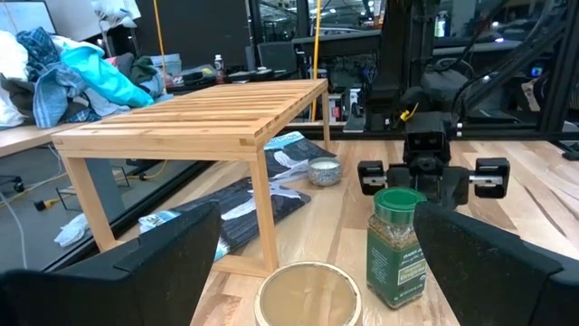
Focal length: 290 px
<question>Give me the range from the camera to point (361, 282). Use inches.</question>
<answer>About 12.3 inches.</answer>
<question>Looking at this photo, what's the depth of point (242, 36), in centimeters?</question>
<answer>Roughly 305.0 centimeters from the viewpoint.</answer>
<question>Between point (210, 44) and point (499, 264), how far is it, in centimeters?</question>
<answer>About 343.8 centimeters.</answer>
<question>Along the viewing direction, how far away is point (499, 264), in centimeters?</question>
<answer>6.8 centimeters, roughly.</answer>
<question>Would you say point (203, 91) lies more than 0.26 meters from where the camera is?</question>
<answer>Yes.</answer>
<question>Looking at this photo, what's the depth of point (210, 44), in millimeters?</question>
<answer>3110 millimeters.</answer>
